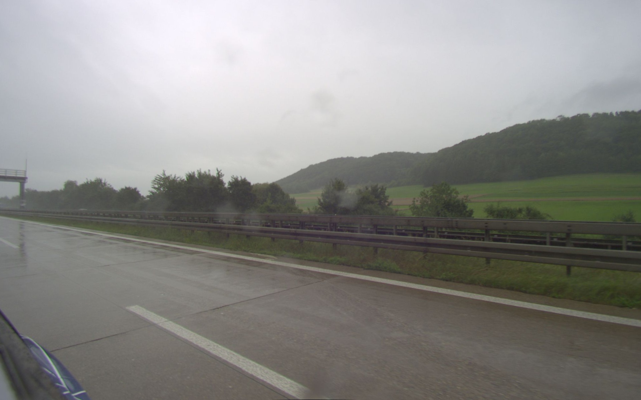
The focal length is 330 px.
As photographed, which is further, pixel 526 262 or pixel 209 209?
pixel 209 209

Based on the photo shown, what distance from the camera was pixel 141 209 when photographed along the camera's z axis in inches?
3042

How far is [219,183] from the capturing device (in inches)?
2227

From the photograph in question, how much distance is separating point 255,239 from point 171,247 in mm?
4313

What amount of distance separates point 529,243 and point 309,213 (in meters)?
35.7

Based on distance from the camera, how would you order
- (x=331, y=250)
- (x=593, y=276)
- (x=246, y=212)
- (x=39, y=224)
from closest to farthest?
(x=593, y=276)
(x=331, y=250)
(x=39, y=224)
(x=246, y=212)

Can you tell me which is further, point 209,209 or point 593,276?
point 209,209

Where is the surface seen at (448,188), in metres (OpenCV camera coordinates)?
(22.86, -1.80, 57.09)

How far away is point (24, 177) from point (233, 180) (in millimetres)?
32094

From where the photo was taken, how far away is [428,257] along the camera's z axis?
23.6 ft

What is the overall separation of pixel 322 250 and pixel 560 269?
5111 mm

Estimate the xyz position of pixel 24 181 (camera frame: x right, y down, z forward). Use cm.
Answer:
(-4505, -263, 5151)

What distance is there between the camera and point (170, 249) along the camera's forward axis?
12.3 meters

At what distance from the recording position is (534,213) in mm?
26925

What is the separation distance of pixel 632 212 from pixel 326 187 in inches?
1097

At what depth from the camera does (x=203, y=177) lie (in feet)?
206

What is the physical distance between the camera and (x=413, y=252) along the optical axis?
7.35 meters

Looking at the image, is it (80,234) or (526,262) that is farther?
(80,234)

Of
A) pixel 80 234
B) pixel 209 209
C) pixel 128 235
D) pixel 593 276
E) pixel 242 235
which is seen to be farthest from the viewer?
pixel 209 209

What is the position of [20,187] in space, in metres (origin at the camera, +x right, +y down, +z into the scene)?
(-45.33, -1.64, 51.23)

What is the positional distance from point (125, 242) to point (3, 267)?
21.3 feet

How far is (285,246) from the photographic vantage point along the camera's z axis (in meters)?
10.5

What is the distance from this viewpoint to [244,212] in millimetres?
52384
